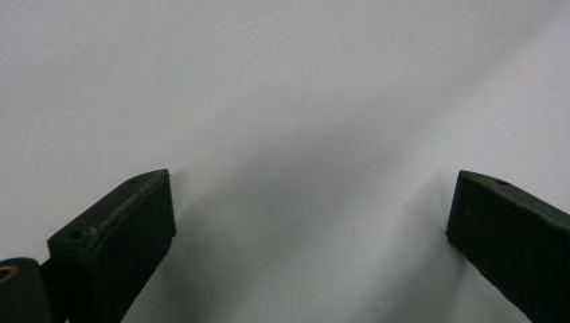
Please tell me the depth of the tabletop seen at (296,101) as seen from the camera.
about 5.0 inches
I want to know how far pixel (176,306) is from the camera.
about 3.7 inches
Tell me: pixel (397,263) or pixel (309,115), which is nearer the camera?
pixel (397,263)
